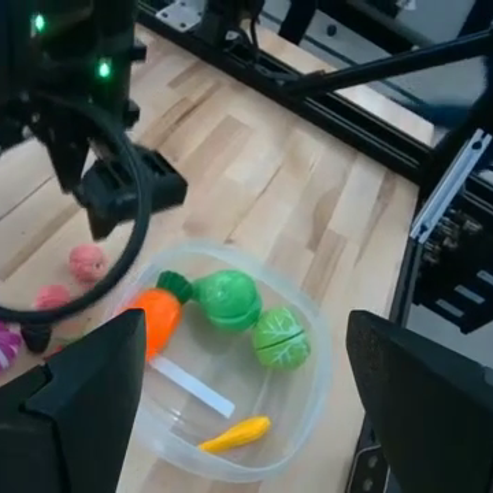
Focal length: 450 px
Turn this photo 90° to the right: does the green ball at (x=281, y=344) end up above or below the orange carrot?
below
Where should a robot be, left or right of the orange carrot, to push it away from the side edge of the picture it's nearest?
left
